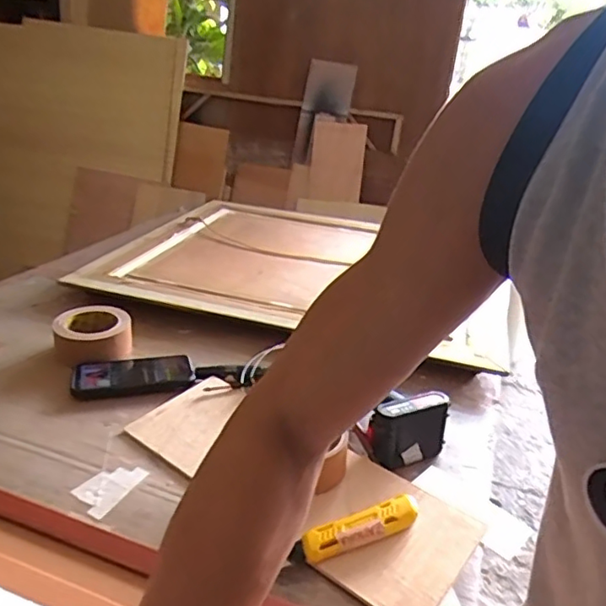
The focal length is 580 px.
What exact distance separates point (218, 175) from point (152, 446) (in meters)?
1.87

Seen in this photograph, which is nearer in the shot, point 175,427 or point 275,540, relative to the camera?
point 275,540

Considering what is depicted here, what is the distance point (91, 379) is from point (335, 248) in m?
0.68

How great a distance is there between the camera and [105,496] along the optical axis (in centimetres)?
62.2

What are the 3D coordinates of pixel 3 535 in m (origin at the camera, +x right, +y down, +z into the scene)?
(-0.286, 0.222, 0.555)

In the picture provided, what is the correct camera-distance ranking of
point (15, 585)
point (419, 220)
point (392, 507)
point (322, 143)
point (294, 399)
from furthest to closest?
point (322, 143)
point (392, 507)
point (15, 585)
point (294, 399)
point (419, 220)

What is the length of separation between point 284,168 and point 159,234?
3.820 feet

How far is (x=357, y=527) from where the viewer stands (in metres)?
0.57

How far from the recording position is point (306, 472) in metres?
0.37

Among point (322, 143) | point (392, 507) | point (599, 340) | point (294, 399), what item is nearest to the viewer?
point (599, 340)

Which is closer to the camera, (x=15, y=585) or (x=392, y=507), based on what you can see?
(x=15, y=585)

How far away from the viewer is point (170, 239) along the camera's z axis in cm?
131.5

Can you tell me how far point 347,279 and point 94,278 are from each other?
2.751 feet

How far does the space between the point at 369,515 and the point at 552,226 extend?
0.44 meters

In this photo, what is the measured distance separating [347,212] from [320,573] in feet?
5.88

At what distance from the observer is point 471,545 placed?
0.58 meters

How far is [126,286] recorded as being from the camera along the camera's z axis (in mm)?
1059

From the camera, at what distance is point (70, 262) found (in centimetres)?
121.0

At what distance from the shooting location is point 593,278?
194mm

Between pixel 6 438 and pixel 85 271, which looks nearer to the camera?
pixel 6 438

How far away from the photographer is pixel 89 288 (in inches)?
41.69

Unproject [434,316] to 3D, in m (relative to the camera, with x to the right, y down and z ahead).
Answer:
(0.068, 0.007, 0.301)

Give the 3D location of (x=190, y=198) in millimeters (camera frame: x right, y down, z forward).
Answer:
(-458, -424, 2352)
